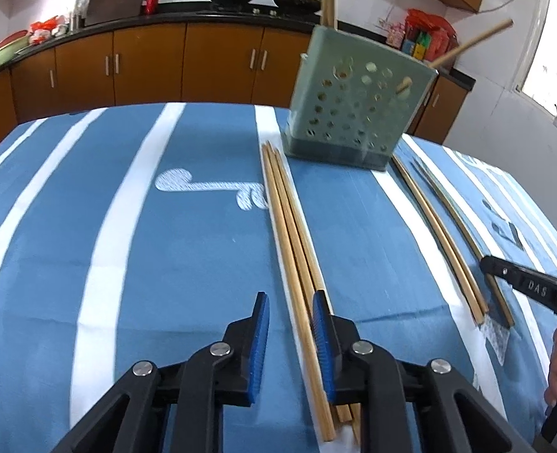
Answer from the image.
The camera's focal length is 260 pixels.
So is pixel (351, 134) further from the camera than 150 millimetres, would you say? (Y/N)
Y

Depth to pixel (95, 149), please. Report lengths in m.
It's roughly 0.227 metres from the lens.

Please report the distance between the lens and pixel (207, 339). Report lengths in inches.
Estimated at 5.0 inches.

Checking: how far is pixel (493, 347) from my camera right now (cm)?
I'd estimate 14.3 centimetres.

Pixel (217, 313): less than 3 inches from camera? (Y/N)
N

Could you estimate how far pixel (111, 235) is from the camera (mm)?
It's roughly 159 millimetres from the lens.

